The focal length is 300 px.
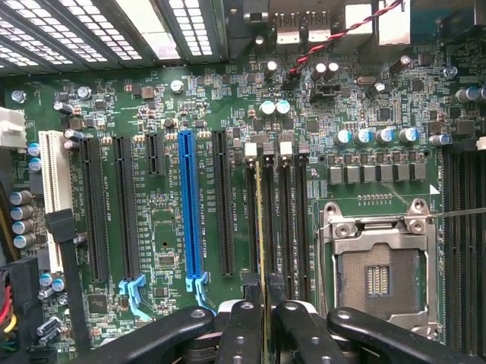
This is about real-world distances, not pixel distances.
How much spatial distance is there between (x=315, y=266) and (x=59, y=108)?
0.602ft

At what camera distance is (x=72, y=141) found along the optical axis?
0.18 meters

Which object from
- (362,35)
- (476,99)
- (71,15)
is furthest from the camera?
(476,99)

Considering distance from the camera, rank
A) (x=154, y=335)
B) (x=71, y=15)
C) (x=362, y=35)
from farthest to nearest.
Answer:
(x=362, y=35) > (x=71, y=15) > (x=154, y=335)

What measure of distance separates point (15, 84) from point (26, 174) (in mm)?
57

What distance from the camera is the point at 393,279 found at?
0.19 m

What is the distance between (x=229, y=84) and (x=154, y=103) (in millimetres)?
48

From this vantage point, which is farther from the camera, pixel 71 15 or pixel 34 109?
pixel 34 109

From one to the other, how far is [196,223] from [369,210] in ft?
0.35

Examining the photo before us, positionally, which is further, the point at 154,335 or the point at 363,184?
the point at 363,184

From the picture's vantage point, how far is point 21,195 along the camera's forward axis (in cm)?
18.3

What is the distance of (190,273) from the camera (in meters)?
0.18

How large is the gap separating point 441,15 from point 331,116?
84mm

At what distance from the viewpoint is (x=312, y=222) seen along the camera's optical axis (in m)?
0.19

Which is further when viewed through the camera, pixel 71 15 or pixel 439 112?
pixel 439 112

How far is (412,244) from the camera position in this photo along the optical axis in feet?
0.60

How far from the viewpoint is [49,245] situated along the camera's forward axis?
17.7 cm

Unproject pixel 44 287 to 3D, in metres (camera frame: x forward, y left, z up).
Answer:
(0.188, 0.126, -0.065)

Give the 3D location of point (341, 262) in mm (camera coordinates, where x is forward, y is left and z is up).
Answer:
(187, -62, -49)

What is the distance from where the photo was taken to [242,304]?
112mm

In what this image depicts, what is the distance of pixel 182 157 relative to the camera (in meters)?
0.18

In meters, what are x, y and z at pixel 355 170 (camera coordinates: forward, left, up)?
(0.182, -0.069, 0.009)
